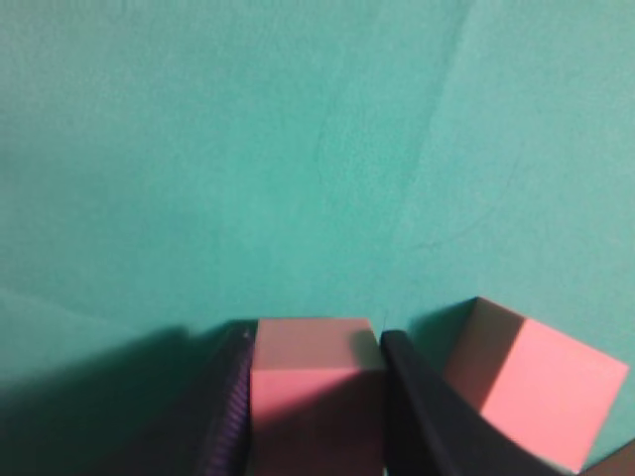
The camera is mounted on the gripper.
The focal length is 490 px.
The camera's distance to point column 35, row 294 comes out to 14.2 cm.
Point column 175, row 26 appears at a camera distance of 14.0 cm.
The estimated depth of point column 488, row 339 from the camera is 13.2 cm.
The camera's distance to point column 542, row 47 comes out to 14.7 cm.
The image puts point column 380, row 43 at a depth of 14.4 cm.
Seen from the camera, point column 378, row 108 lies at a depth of 14.4 cm.
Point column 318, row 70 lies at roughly 14.3 cm from the camera.
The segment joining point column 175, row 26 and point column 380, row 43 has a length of 5.9 cm.
